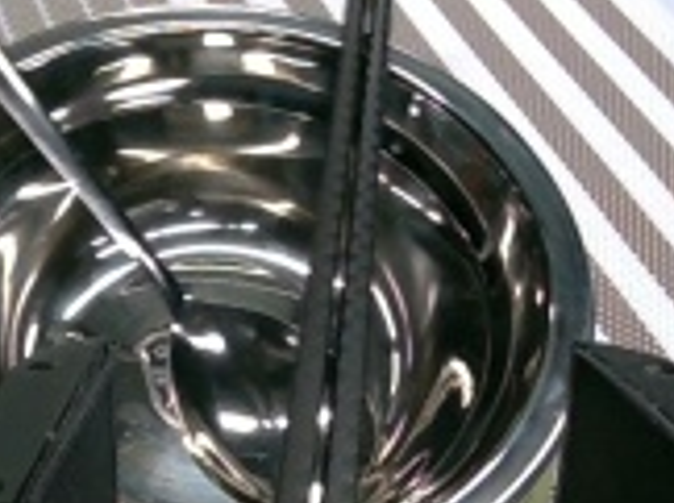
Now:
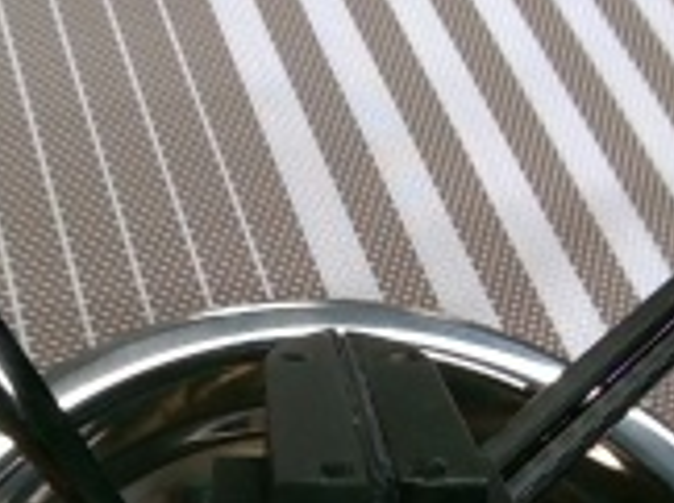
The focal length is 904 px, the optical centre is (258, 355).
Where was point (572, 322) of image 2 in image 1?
hidden
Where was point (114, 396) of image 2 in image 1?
[46, 59]
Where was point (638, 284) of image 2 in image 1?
[452, 67]
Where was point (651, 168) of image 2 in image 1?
out of view
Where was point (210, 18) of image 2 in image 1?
out of view
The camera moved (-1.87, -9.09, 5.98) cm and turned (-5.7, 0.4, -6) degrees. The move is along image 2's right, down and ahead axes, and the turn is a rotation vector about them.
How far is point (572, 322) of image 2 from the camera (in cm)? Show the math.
In image 1: hidden, so can't triangulate
Depth by eye ≈ 19.5 cm
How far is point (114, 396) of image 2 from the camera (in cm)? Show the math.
In image 1: (46, 59)
Lens distortion: small
Corrected for the turn = (46, 59) rotated by (5.7, -0.4, 6) degrees = (69, -67)
Shift in y = -67 - 396 = -463 px
Pixels from centre = -67 - 355 = -422 px
Depth = (focal length · move down - pixels from centre · move ahead) / shift = (904 · (-9.09) - (-422) · 5.98) / (-463) = (-8217.36 - (-2523.56)) / (-463) = -5693.8 / (-463) = 12.3 cm
